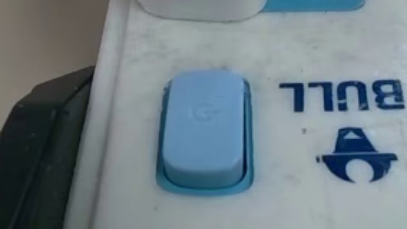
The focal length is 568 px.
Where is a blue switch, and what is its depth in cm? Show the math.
Pixel: (205, 130)
Opposite edges: (159, 131), (247, 131)
Size in the image = 247 - 159 = 88 px
Real size ~ 1.2 cm
Distance from the camera = focal length * real size / size in the image = 568 * 1.2 / 88 = 7.7 cm
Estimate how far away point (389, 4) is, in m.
0.10
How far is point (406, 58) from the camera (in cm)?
9.2
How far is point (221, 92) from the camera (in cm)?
8.3
